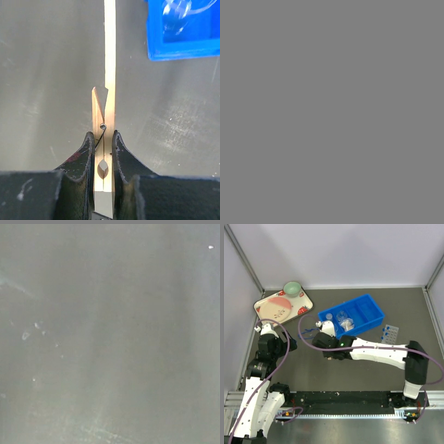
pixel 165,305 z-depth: 34 cm
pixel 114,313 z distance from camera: 32 cm
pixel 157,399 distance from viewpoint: 34 cm
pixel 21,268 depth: 30 cm
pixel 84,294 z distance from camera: 31 cm
